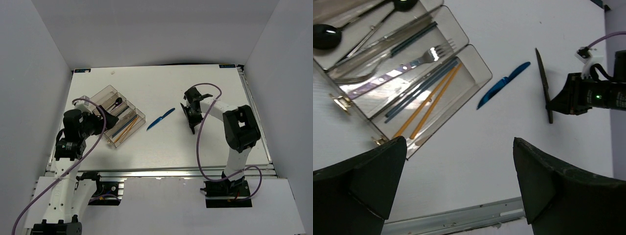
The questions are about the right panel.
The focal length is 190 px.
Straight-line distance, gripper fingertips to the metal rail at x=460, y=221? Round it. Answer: Approximately 31 cm.
